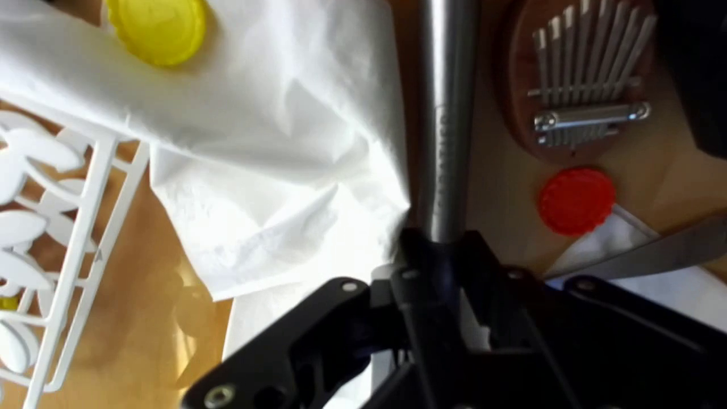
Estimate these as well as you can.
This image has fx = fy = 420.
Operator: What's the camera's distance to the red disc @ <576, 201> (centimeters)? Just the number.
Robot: 18.2
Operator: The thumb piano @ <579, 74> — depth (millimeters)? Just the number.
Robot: 144
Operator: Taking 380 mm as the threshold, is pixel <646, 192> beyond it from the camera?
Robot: No
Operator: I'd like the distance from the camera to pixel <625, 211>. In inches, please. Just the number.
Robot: 7.4
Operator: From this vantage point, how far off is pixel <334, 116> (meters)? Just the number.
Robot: 0.136
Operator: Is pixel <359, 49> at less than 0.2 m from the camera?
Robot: Yes
